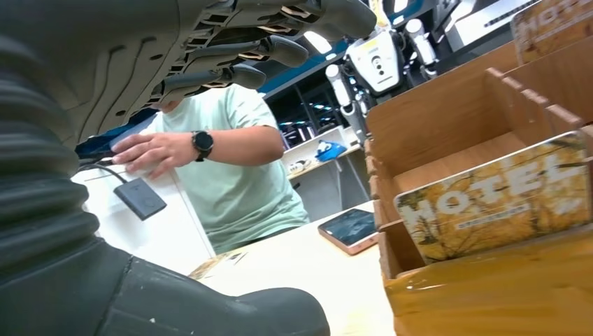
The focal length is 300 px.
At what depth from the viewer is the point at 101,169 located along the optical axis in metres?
0.51

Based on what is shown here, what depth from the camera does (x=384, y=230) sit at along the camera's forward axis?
5.62 inches
